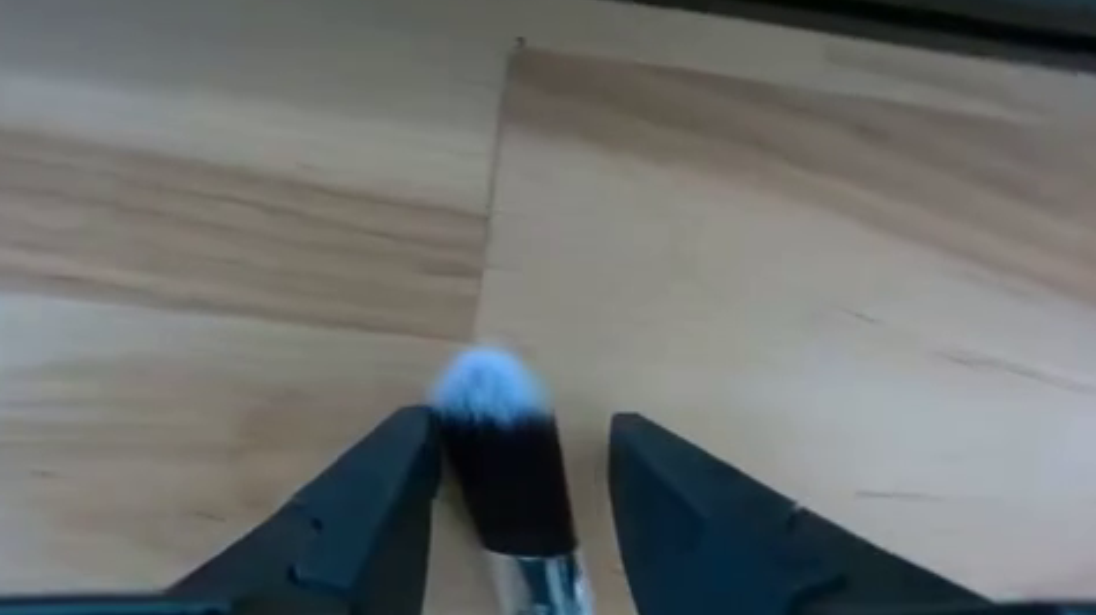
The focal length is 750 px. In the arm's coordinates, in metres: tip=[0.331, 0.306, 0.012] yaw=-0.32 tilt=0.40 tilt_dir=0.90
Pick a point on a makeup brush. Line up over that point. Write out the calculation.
Makeup brush: at (486, 398)
Spot straight below the gripper: (524, 442)
Offset right in the picture ≈ -0.008 m
Offset up in the picture ≈ 0.007 m
Picture right, in the arm's axes = (cos(yaw), sin(yaw)) = (cos(-0.32), sin(-0.32)) = (0.949, -0.315)
Picture up, in the arm's axes = (-sin(yaw), cos(yaw)) = (0.315, 0.949)
Move = offset right × picture right + offset up × picture up = -0.008 × (0.949, -0.315) + 0.007 × (0.315, 0.949) = (-0.005, 0.009) m
New position = tip + move = (0.331, 0.306) + (-0.005, 0.009) = (0.326, 0.315) m
Length of the move = √((-0.005)² + 0.009²) = 0.010 m
Already lined up (within 0.02 m)? 0.010 < 0.02, so yes
